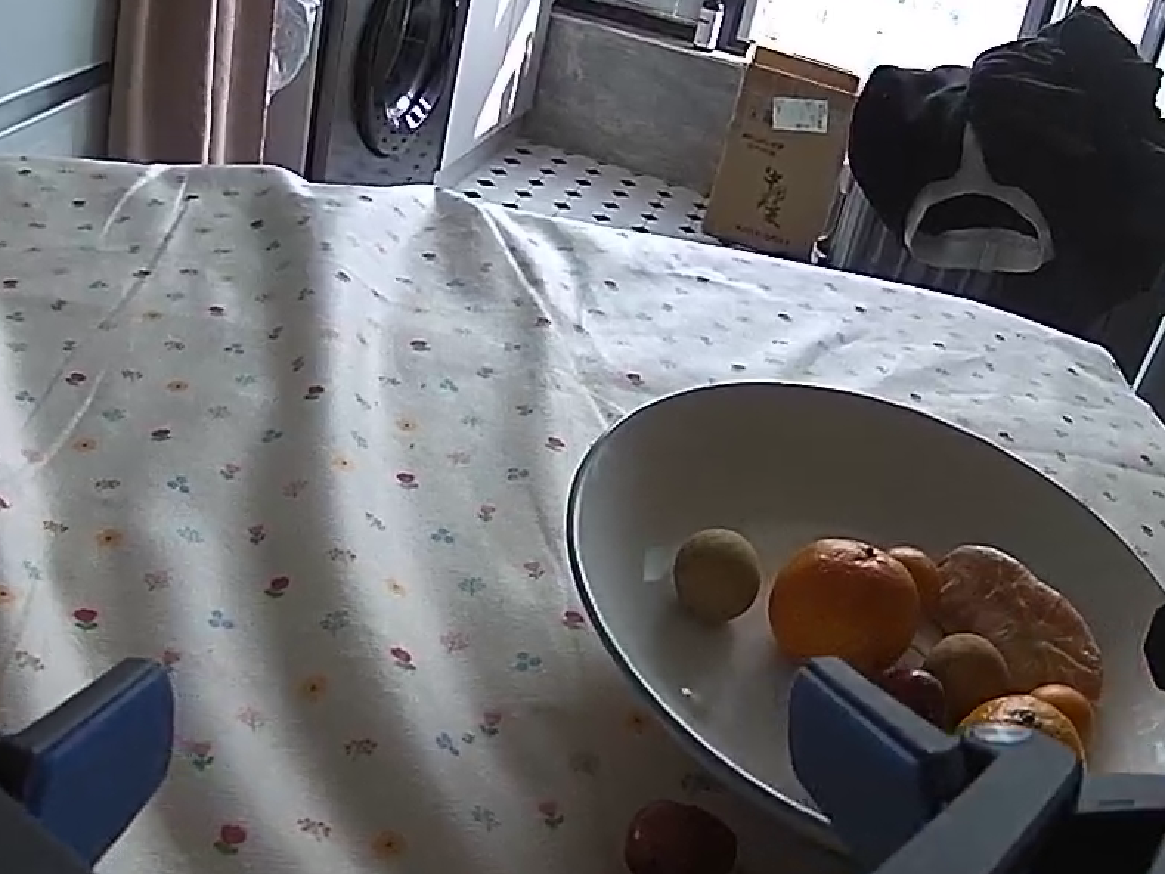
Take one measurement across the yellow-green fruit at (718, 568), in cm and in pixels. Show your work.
True size ≈ 2.8 cm
Edge pixels: (718, 529), (718, 623)
Apparent size = 623 - 529 = 94 px
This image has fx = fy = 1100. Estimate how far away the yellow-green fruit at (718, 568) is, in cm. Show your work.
Distance = focal length * true size / apparent size = 1100 * 2.8 / 94 = 32.8 cm
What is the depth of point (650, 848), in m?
0.232
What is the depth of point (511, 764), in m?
0.268
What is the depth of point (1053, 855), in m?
0.081
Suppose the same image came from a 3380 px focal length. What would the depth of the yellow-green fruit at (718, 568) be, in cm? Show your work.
Distance = focal length * true size / apparent size = 3380 * 2.8 / 94 = 100.7 cm
